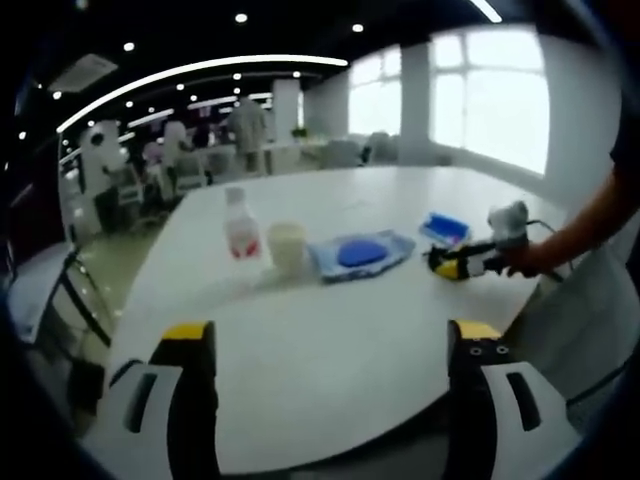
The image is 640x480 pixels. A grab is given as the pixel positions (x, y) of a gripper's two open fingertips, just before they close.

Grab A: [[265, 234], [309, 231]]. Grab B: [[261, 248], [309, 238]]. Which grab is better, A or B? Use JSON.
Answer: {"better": "B", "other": "slips"}

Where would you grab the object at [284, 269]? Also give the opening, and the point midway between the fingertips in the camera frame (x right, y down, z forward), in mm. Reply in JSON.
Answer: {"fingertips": [[262, 247], [311, 242]], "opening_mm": 88, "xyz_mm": [-72, 17, 370]}

